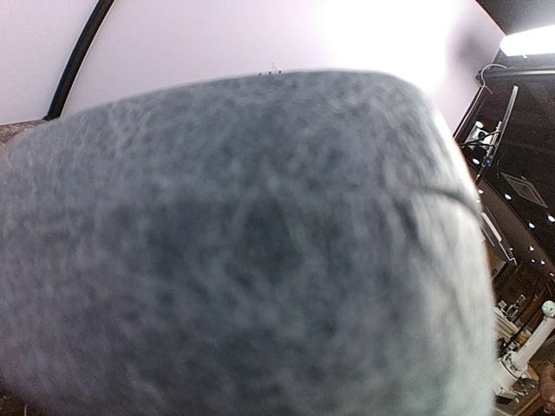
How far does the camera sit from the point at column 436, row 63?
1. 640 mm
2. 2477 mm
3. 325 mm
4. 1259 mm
1
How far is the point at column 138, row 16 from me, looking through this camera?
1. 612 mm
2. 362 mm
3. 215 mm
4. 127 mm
1
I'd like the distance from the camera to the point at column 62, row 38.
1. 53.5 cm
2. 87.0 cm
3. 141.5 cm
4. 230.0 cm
1
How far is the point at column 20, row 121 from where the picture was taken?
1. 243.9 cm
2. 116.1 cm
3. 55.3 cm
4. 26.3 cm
3
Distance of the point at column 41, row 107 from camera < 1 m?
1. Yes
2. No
1
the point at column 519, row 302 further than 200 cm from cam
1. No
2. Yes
2
